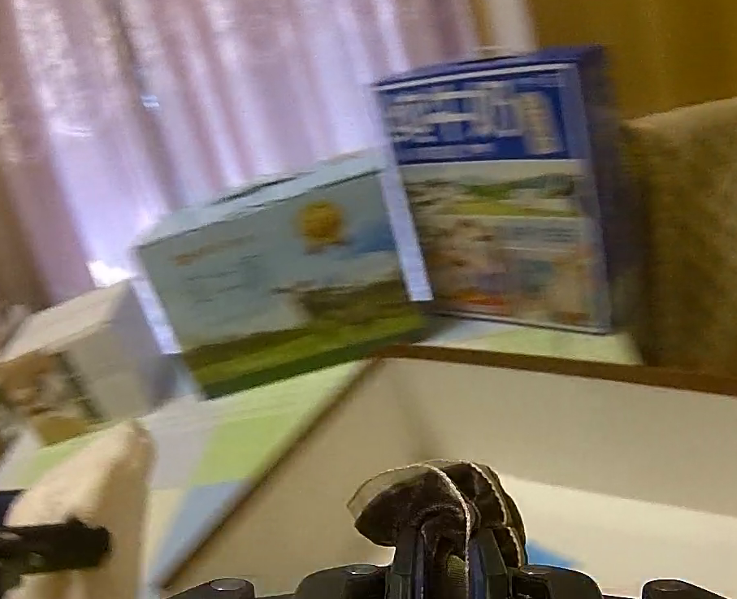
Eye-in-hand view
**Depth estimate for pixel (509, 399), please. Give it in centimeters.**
The camera is 40.9 cm from pixel (509, 399).

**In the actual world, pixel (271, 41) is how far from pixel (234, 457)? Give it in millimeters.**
Somewhere around 1186 mm.

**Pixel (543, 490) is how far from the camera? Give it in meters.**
Somewhere near 0.427 m.

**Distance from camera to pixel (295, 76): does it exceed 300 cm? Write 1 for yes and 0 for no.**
0

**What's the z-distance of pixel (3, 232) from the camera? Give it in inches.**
Pixel (3, 232) sits about 67.0 in away.

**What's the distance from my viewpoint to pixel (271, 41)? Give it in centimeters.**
About 144.1 cm.

